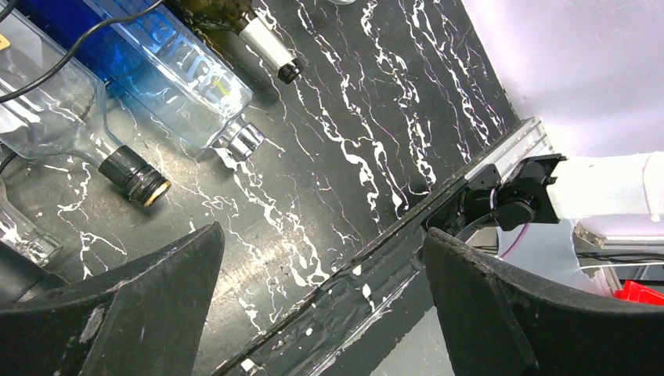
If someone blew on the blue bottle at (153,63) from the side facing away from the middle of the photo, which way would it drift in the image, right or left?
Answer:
right
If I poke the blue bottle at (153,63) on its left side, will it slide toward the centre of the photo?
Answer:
yes
